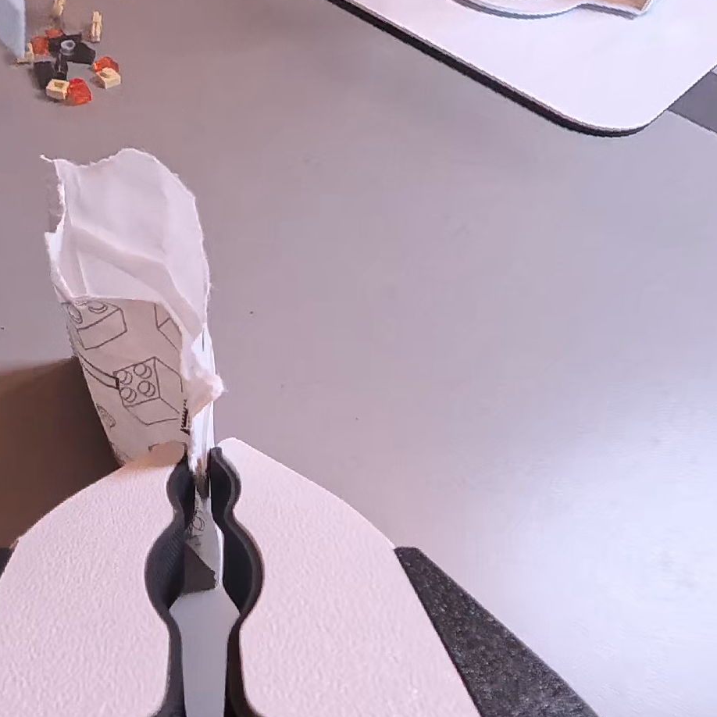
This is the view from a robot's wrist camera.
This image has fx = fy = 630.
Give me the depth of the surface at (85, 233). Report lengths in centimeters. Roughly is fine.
About 12 cm.

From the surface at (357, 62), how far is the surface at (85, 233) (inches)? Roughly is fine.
About 10 in.

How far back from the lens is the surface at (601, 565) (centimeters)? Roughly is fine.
About 20 cm.

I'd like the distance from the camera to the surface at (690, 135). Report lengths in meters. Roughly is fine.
About 0.36 m.

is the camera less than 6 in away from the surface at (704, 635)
No.

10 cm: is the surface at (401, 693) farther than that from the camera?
No.

